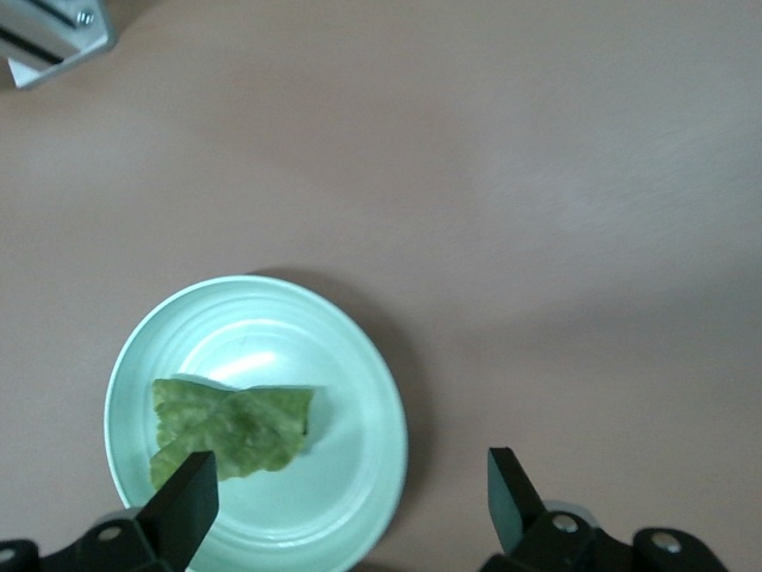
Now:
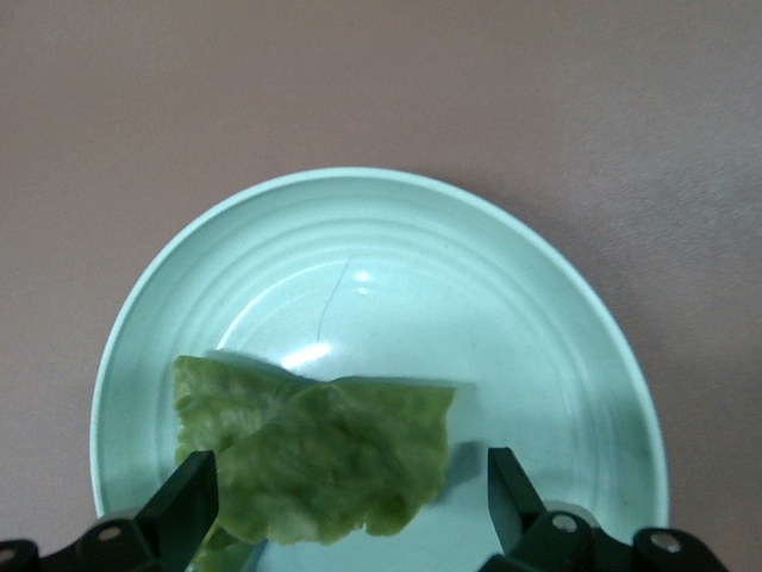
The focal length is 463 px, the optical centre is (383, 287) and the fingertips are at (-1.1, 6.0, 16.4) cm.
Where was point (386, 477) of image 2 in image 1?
[274, 440]
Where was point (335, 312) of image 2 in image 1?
[246, 349]
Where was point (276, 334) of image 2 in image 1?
[213, 363]
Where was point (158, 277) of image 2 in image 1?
[141, 334]
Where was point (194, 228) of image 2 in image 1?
[163, 306]
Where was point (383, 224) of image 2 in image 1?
[271, 300]
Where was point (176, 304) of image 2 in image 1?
[152, 348]
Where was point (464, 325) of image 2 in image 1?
[317, 355]
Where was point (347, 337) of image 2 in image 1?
[254, 364]
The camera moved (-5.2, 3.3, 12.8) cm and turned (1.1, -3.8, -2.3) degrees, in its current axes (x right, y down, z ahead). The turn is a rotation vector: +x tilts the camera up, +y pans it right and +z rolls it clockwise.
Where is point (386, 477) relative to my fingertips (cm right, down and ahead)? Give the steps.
Same point in image 1: (274, 440)
Lens distortion: small
With the camera's turn undone = (274, 440) rotated by (-1.1, 3.8, 2.3) degrees = (299, 444)
Disparity in x = 299 − 386 = -87 px
Pixels from centre = 299 − 383 = -84 px
Depth = (focal length × move right − pixels from centre × move ahead) / disparity = (463 × (-5.2) − (-84) × 12.8) / (-87) = (-2407.6 − (-1075.2)) / (-87) = -1332.4 / (-87) = 15.3 cm
Right of the camera = (x − centre x) × depth / focal length = (386 − 383) × 15.3 / 463 = 0.1 cm
Down from the camera = (y − centre y) × depth / focal length = (477 − 287) × 15.3 / 463 = 6.3 cm
Offset = (right, down, depth) − fingertips = (0.1, 6.3, 15.3) − (-1.1, 6.0, 16.4) = (1.2, 0.3, -1.1) cm
Between the fingers? yes
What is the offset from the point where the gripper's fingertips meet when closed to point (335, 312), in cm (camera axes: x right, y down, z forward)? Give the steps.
Same point in image 1: (246, 349)
Lens distortion: small
With the camera's turn undone = (246, 349) rotated by (-1.1, 3.8, 2.3) degrees = (276, 352)
Disparity in x = 276 − 335 = -59 px
Pixels from centre = 276 − 383 = -107 px
Depth = (focal length × move right − pixels from centre × move ahead) / disparity = (463 × (-5.2) − (-107) × 12.8) / (-59) = (-2407.6 − (-1369.6)) / (-59) = -1038 / (-59) = 17.6 cm
Right of the camera = (x − centre x) × depth / focal length = (335 − 383) × 17.6 / 463 = -1.8 cm
Down from the camera = (y − centre y) × depth / focal length = (312 − 287) × 17.6 / 463 = 1.0 cm
Offset = (right, down, depth) − fingertips = (-1.8, 1.0, 17.6) − (-1.1, 6.0, 16.4) = (-0.7, -5.0, 1.2) cm
Between the fingers? no
